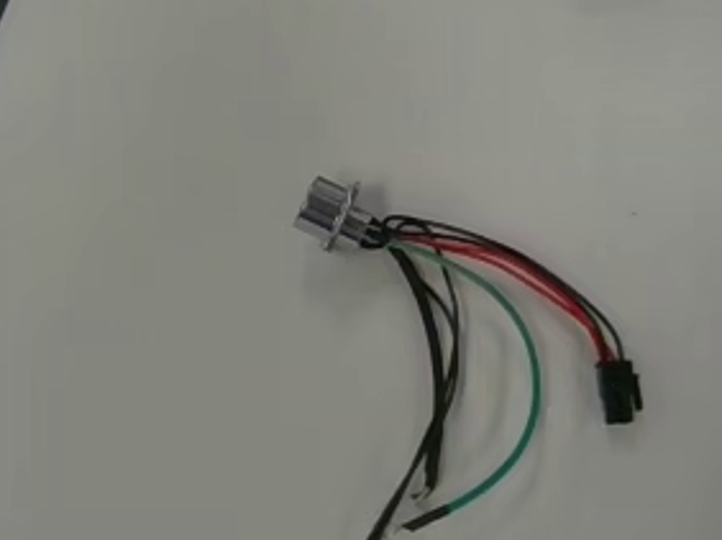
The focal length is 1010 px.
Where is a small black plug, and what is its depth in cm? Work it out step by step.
Location: (618, 390)
Endpoints: (615, 358), (625, 424)
Apparent span = √((625 - 615)² + (424 - 358)²) = 67 px
Physical span ≈ 2.7 cm
Depth = focal length · physical span / apparent span = 1010 · 2.7 / 67 = 40.7 cm
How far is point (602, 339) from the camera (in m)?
0.433
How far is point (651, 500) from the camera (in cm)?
40.4
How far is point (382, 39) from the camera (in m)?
0.528
